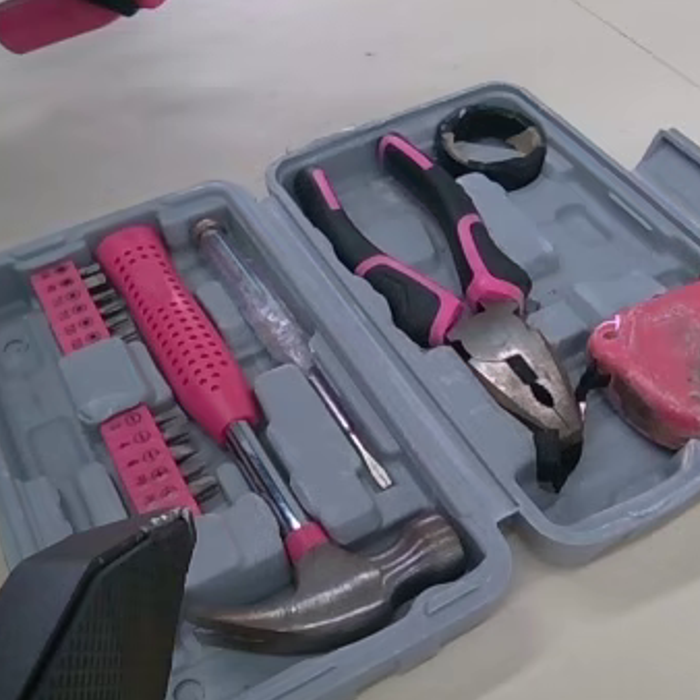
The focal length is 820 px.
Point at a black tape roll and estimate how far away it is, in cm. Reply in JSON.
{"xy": [481, 121], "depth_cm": 34.4}
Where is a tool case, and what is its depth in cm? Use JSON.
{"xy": [605, 235], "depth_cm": 30.3}
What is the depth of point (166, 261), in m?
0.297
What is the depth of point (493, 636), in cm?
22.9
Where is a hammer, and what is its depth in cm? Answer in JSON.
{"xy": [348, 595], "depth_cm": 21.6}
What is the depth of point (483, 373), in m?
0.265
